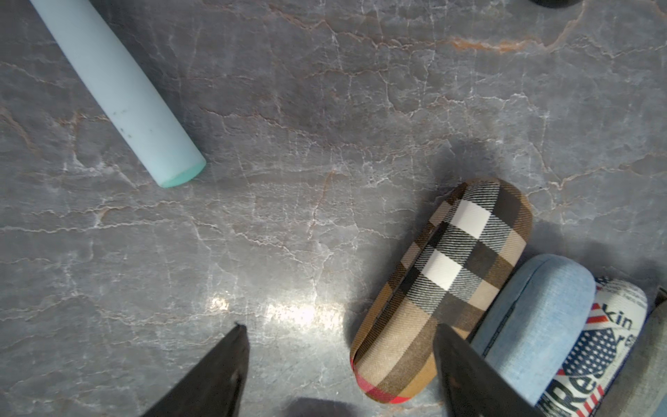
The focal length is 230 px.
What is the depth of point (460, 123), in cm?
15.9
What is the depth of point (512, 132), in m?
0.167
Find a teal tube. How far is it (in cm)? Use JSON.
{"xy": [121, 89], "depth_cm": 10.5}
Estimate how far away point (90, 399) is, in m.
0.156
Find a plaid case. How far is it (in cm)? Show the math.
Position in the image: (448, 278)
Edge pixels: (370, 397), (510, 184)
Apparent size = √((510 - 370)² + (397 - 184)²) = 255 px
Real size ≈ 15.4 cm
Distance = focal length × real size / apparent size = 230 × 15.4 / 255 = 13.9 cm
